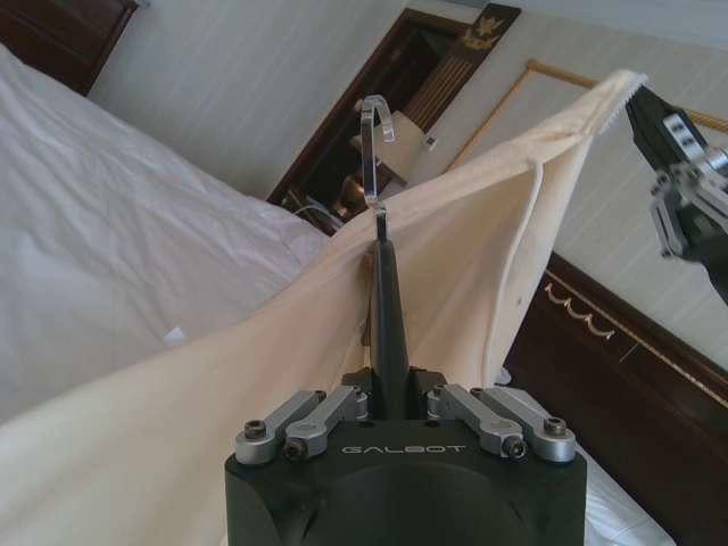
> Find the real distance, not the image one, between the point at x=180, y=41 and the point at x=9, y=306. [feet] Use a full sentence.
distance from the point at x=180, y=41 to the point at x=9, y=306 is roughly 10.2 ft
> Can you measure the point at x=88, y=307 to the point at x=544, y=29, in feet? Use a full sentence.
The vector from the point at x=88, y=307 to the point at x=544, y=29 has a length of 9.3 ft.
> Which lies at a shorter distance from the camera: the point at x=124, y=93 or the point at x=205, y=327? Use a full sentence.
Weighing the point at x=124, y=93 against the point at x=205, y=327 for camera distance, the nearer is the point at x=205, y=327.
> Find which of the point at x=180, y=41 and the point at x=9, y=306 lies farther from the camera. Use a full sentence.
Of the point at x=180, y=41 and the point at x=9, y=306, the more distant from the viewpoint is the point at x=180, y=41.
